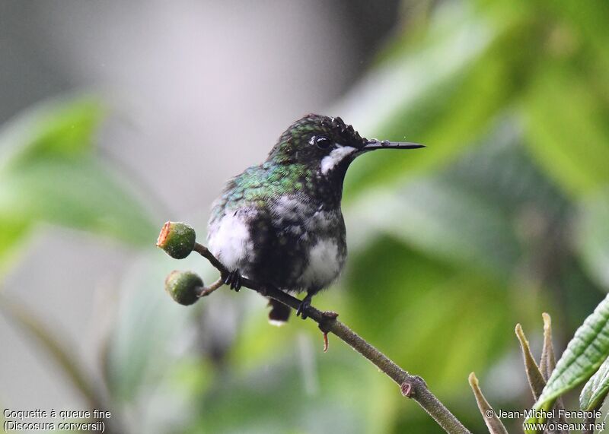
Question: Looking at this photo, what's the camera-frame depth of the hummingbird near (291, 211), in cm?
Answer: 27.5 cm

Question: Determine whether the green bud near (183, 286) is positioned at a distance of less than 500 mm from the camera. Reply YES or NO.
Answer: YES

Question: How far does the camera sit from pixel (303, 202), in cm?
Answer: 27.3 cm

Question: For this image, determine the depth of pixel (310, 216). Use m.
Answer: 0.274 m

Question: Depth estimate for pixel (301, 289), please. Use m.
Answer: 0.289 m

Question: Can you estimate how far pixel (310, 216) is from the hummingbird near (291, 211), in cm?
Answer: 0.4 cm

